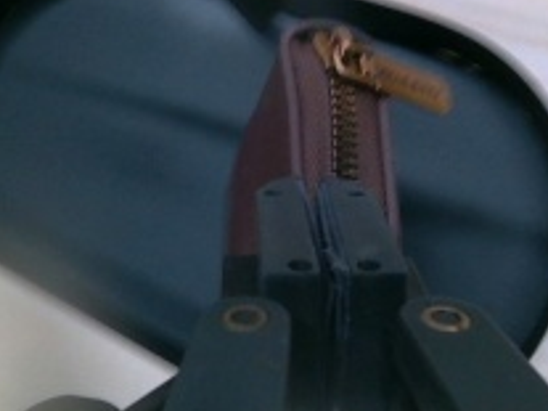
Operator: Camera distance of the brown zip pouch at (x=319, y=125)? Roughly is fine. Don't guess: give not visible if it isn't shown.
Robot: 14 cm
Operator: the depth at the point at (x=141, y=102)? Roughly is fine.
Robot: 26 cm
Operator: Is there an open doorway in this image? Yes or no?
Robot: No
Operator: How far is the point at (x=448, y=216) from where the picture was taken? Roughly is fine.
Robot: 22 cm
